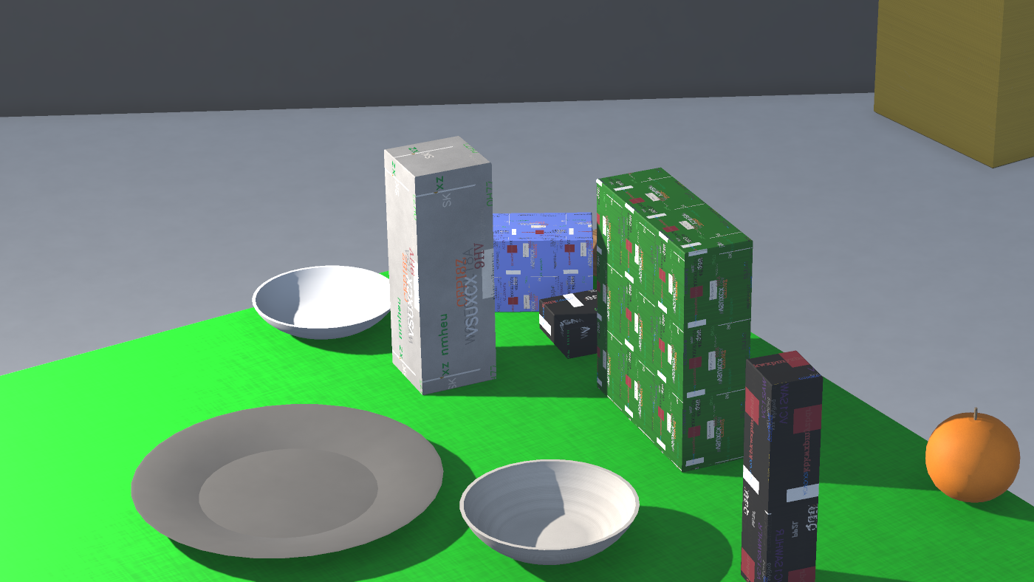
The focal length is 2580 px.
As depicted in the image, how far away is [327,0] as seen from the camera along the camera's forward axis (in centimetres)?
518.8

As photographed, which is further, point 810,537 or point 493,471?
point 493,471

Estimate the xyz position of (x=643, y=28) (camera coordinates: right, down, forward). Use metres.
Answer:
(0.258, -0.534, 5.238)

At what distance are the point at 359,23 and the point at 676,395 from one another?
3.227 meters

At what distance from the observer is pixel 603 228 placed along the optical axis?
2.158 metres

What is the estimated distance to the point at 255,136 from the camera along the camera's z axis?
5.153 m

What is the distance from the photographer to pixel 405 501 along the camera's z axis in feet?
6.690

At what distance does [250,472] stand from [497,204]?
274.5 cm

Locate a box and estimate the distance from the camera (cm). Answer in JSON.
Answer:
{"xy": [541, 258], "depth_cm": 234.9}

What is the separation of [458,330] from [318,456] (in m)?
0.178

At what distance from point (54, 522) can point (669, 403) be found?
50.2cm

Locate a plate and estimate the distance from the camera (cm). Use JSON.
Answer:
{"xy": [286, 481], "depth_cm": 208.8}

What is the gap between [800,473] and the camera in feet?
6.158

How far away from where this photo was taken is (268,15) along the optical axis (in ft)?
17.053

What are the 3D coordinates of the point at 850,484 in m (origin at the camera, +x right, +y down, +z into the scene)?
(0.269, 0.156, 2.076)

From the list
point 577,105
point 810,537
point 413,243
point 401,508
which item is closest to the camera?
point 810,537

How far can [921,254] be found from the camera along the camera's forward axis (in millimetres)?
4594

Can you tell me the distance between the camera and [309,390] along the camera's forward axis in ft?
7.348
